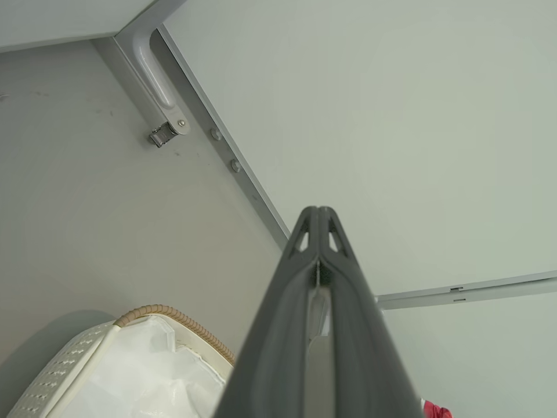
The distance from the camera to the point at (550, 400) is 0.950 m.
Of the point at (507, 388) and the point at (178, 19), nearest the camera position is the point at (178, 19).
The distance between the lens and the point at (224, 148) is 0.806 m.
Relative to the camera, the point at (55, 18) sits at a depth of 0.359 m.
